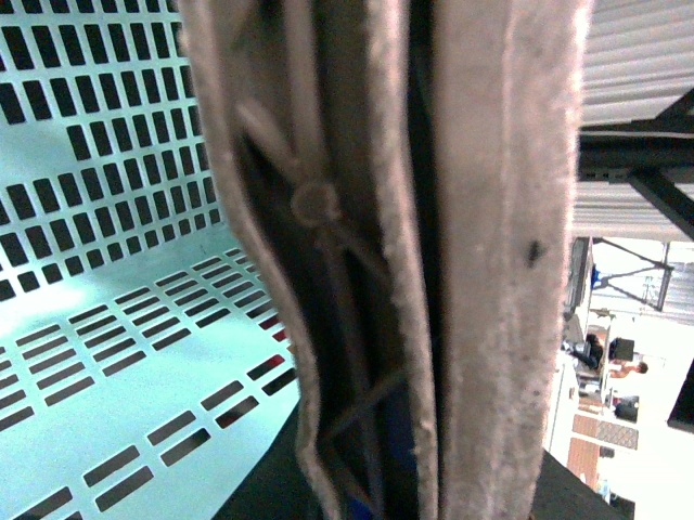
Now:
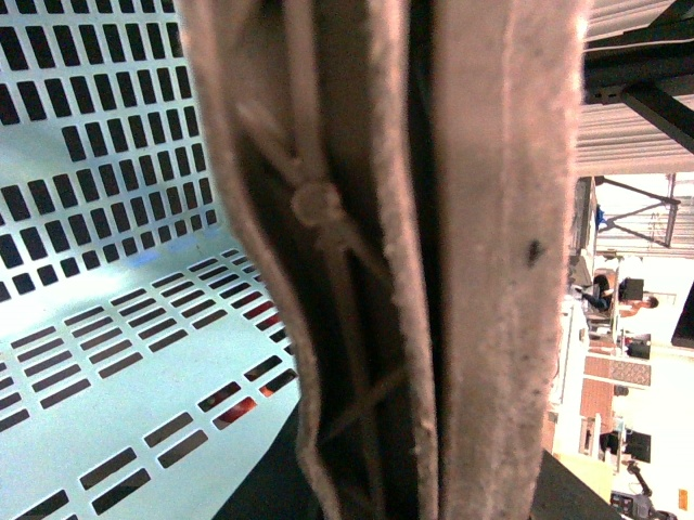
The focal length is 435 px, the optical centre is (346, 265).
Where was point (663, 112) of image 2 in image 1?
[665, 197]
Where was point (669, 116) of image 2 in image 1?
[670, 201]
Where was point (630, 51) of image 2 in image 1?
[637, 139]
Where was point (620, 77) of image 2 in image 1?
[627, 160]
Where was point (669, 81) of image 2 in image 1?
[672, 170]
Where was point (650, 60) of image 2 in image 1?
[654, 148]
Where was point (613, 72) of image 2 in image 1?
[620, 155]
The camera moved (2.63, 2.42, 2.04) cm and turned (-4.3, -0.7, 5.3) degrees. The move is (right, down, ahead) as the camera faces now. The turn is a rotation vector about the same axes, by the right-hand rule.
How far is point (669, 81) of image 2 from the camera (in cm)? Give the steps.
Same point in image 1: (672, 170)
Lens distortion: small
With the camera's turn undone = (672, 170) rotated by (4.3, 0.7, -5.3) degrees = (676, 103)
Shift in y = 103 - 81 = 22 px
Pixels from centre = 103 - 265 = -162 px
Depth = (focal length × move down - pixels from centre × move ahead) / shift = (435 × 2.42 - (-162) × 2.04) / 22 = (1052.7 - (-330.48)) / 22 = 1383.18 / 22 = 62.9 cm
